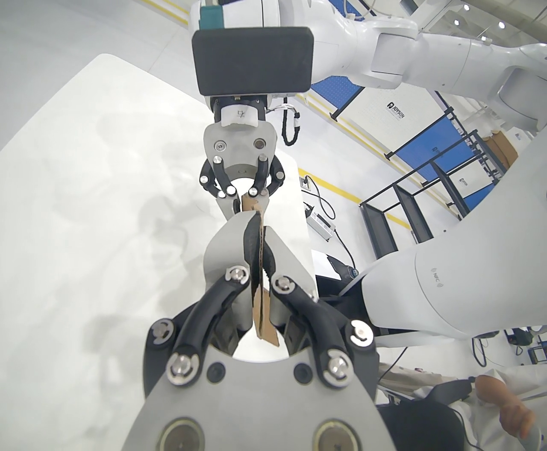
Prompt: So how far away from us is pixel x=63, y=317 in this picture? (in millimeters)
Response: About 220 millimeters

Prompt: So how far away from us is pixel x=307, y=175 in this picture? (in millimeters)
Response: About 1950 millimeters

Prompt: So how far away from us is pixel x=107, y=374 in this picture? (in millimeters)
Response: About 220 millimeters

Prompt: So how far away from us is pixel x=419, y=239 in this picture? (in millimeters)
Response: About 1590 millimeters

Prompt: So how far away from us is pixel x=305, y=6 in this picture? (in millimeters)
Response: About 224 millimeters

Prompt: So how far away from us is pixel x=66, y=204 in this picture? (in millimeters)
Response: About 273 millimeters

